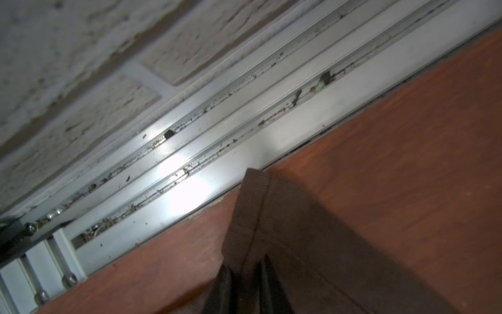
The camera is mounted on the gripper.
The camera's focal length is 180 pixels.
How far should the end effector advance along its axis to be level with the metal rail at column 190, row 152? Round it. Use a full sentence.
The along-axis distance from the fingertips to the metal rail at column 190, row 152 works out to 2in.
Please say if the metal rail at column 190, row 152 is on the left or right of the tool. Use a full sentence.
With the gripper as reference, the metal rail at column 190, row 152 sits to the left.
